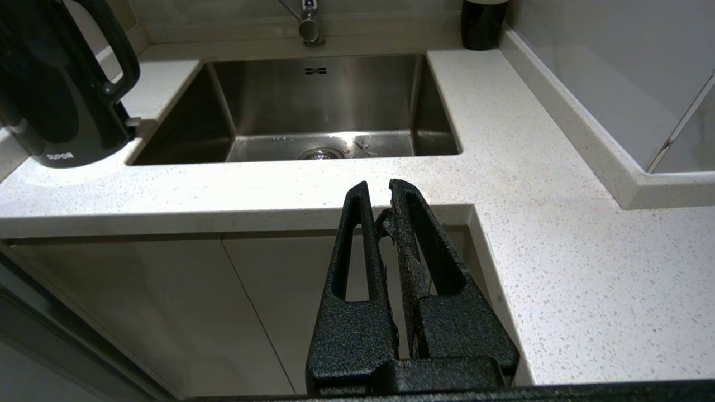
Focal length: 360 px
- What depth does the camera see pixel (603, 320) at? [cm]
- 32.1 centimeters.
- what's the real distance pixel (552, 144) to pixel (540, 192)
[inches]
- 4.3 inches.
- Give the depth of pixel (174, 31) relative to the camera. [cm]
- 78.4 centimeters.
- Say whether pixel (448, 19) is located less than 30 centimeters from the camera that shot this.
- No.
